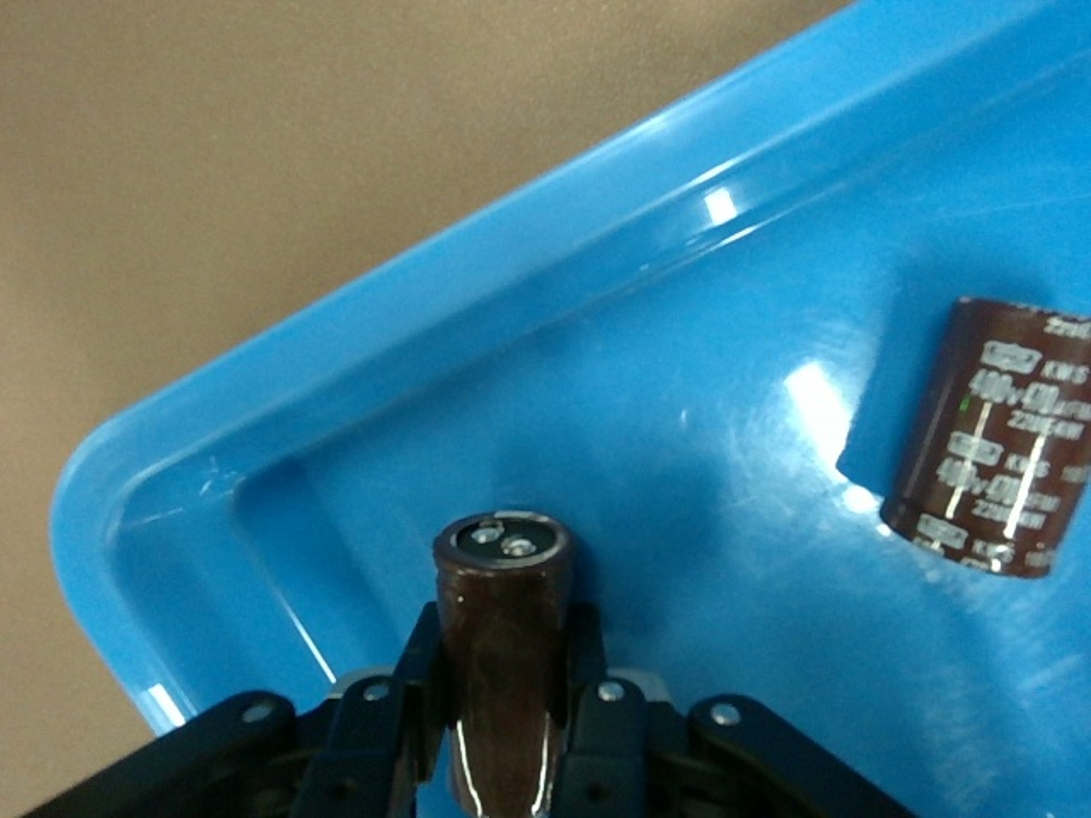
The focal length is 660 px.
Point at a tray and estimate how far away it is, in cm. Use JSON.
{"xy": [669, 350], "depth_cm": 14.0}
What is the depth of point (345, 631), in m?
0.167
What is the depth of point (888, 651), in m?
0.152
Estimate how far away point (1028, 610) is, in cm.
14.5
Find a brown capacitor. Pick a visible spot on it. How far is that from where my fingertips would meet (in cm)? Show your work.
Where the fingertips would meet: pixel (509, 666), depth ≈ 16.4 cm
Brown capacitor: pixel (998, 455), depth ≈ 11.2 cm
Forward = object depth − fingertip depth = 11.2 − 16.4 = -5.2 cm
Right of the fingertips ≈ 8.6 cm
Down from the fingertips ≈ -5.5 cm
Total distance = √(forward² + right² + down²) = √((-5.2)² + 8.6² + (-5.5)²) = 11.5 cm
